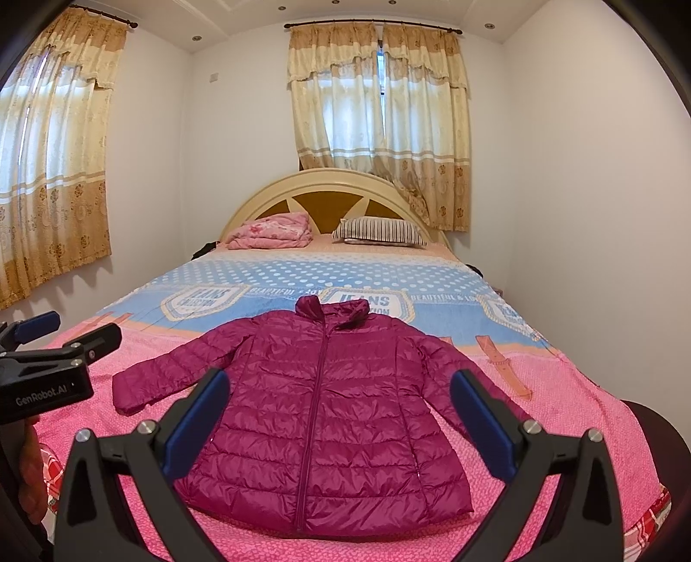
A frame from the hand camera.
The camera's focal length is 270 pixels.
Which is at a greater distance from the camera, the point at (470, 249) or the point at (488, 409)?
It's the point at (470, 249).

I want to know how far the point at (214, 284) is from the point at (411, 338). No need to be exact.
About 80 cm.

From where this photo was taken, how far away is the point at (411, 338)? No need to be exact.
The point at (411, 338) sits about 55 cm away.

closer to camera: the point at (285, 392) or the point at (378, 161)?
Closer: the point at (285, 392)

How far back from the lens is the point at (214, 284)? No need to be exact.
That's 98 cm.

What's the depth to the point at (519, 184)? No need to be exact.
Estimated at 154 cm.

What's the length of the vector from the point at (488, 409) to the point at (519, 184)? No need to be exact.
They're about 216 cm apart.

